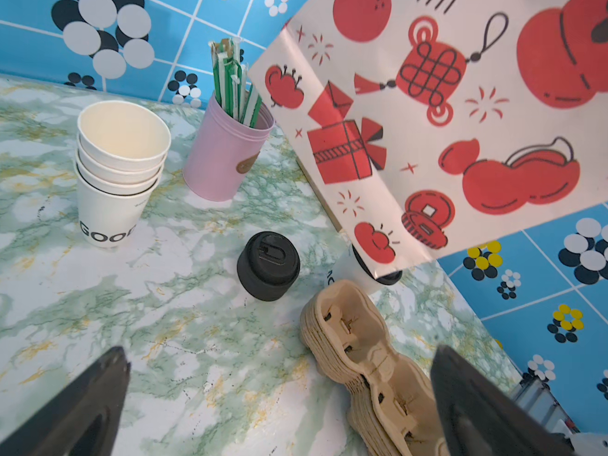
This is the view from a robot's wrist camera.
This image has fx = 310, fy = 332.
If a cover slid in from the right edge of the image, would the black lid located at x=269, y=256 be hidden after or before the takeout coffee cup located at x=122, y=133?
before
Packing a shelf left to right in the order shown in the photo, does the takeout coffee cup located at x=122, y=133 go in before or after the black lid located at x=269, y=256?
before
